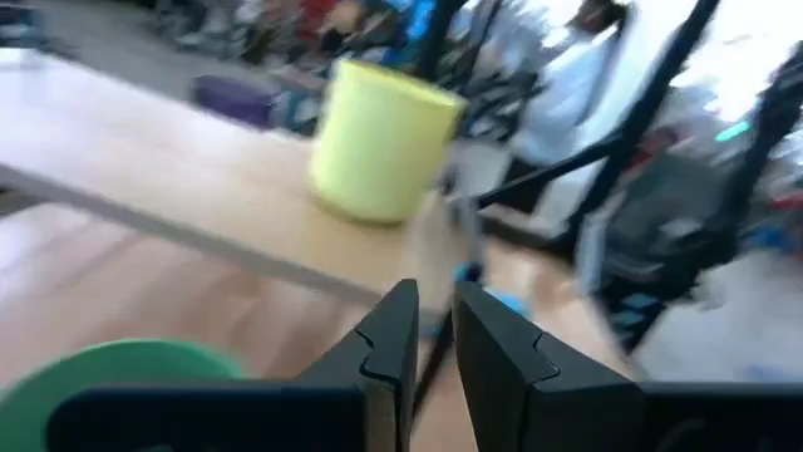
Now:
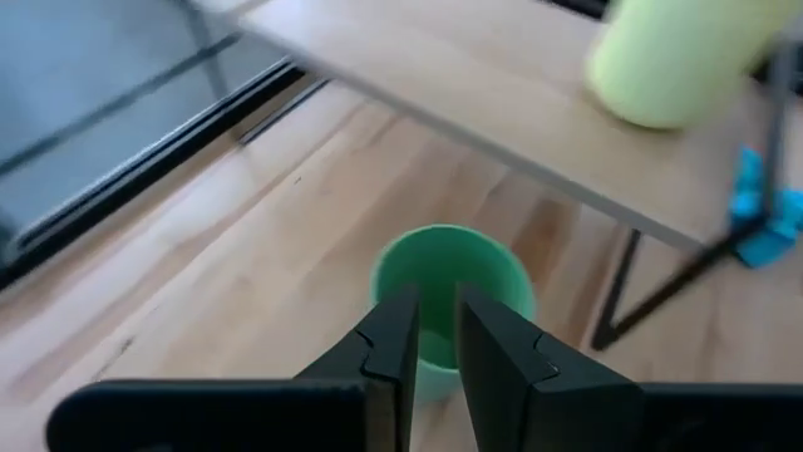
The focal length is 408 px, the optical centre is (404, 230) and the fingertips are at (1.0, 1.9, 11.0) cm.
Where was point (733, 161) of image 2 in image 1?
[446, 250]
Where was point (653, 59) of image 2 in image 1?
[364, 156]
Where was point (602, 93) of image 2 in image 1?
[332, 195]
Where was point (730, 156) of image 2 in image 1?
[442, 246]
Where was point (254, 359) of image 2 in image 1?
out of view
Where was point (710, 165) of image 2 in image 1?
[432, 251]
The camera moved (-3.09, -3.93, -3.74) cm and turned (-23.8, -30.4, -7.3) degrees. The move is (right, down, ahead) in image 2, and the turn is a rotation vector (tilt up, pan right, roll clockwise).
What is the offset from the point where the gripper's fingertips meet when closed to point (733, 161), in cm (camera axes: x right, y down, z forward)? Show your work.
Same point in image 1: (446, 250)
Lens distortion: small
With the camera's turn undone = (446, 250) rotated by (23.8, 30.4, 7.3) degrees = (730, 77)
Parallax in y = 77 - 161 = -84 px
Pixels from centre = 77 - 230 = -153 px
Depth = (focal length * move down - pixels from centre * move ahead) / parallax = (408 * (-3.93) - (-153) * (-3.74)) / (-84) = (-1603.44 - 572.22) / (-84) = -2175.66 / (-84) = 25.9 cm
Right of the camera ≈ 21.2 cm
Down from the camera ≈ -4.4 cm
Offset = (right, down, depth) - fingertips = (21.2, -4.4, 25.9) - (1.0, 1.9, 11.0) = (20.2, -6.3, 14.9) cm
Between the fingers? no
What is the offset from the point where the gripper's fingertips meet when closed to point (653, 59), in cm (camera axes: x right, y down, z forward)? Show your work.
Same point in image 1: (364, 156)
Lens distortion: small
With the camera's turn undone = (364, 156) rotated by (23.8, 30.4, 7.3) degrees = (639, -62)
Parallax in y = -62 - 59 = -121 px
Pixels from centre = -62 - 230 = -292 px
Depth = (focal length * move down - pixels from centre * move ahead) / parallax = (408 * (-3.93) - (-292) * (-3.74)) / (-121) = (-1603.44 - 1092.08) / (-121) = -2695.52 / (-121) = 22.3 cm
Right of the camera ≈ 13.8 cm
Down from the camera ≈ -9.4 cm
Offset = (right, down, depth) - fingertips = (13.8, -9.4, 22.3) - (1.0, 1.9, 11.0) = (12.8, -11.3, 11.3) cm
Between the fingers? no
